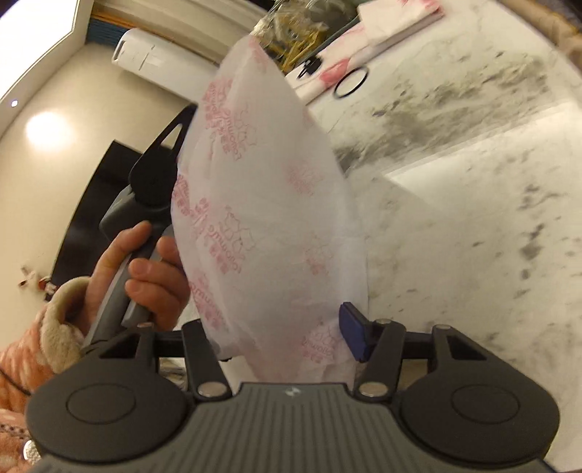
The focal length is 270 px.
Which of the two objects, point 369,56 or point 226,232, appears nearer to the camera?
point 226,232

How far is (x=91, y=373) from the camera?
0.163 ft

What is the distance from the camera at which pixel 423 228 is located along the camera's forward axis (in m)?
0.145

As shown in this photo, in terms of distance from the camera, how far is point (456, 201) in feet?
0.432

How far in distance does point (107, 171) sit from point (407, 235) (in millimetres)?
1959

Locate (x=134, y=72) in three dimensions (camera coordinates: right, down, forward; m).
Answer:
(-1.268, -1.421, 1.541)

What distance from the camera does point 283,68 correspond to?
0.470 metres

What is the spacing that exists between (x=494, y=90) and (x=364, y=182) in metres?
0.125

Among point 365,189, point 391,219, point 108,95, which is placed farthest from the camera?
point 108,95

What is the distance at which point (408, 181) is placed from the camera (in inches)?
6.50

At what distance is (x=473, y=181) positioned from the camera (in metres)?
0.125

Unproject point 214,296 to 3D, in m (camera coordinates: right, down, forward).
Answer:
(-0.029, 0.017, 0.096)

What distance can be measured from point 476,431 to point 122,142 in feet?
7.389

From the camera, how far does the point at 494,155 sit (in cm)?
11.6

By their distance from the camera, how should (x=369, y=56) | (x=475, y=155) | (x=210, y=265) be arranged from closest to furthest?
(x=210, y=265) → (x=475, y=155) → (x=369, y=56)

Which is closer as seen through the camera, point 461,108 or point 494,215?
point 494,215

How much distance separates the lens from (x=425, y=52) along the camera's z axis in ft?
0.611

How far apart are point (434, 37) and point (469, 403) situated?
29.8 cm

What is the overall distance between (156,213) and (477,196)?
220 millimetres

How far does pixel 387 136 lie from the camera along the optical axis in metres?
0.195

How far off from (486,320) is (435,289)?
33mm

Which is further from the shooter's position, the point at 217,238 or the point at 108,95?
the point at 108,95

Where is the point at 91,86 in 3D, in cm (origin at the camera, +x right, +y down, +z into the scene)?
(-165.4, -134.1, 145.0)
